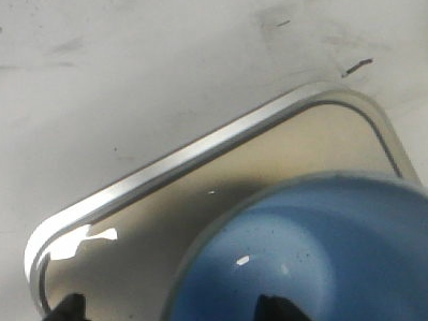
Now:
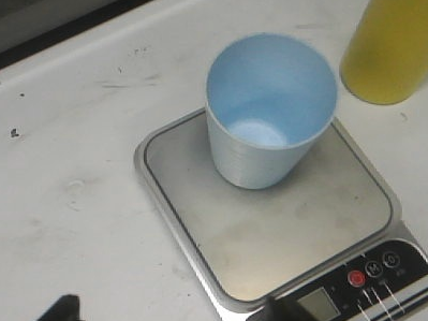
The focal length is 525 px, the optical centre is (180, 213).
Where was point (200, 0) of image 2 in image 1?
out of view
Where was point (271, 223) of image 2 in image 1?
out of view
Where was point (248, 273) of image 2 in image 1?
out of view
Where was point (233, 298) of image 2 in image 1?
out of view
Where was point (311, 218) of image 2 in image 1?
out of view
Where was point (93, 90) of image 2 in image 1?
out of view
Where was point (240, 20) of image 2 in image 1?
out of view
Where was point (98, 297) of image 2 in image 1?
out of view
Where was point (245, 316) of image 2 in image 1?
out of view
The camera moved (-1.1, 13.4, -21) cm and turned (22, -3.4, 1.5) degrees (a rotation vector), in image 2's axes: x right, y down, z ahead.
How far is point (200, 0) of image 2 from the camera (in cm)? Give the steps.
Same point in image 1: out of view, so can't triangulate
Estimated depth ≈ 46.9 cm
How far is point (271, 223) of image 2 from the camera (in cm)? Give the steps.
Same point in image 1: out of view, so can't triangulate
Estimated depth ≈ 35.6 cm
